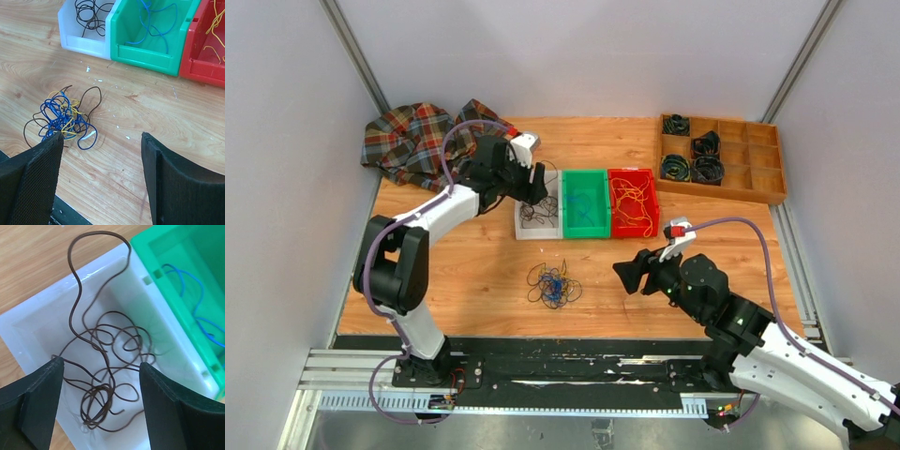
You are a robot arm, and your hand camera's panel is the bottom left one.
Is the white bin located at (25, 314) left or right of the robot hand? Left.
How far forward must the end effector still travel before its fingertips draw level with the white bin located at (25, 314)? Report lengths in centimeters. 2.4 centimeters.
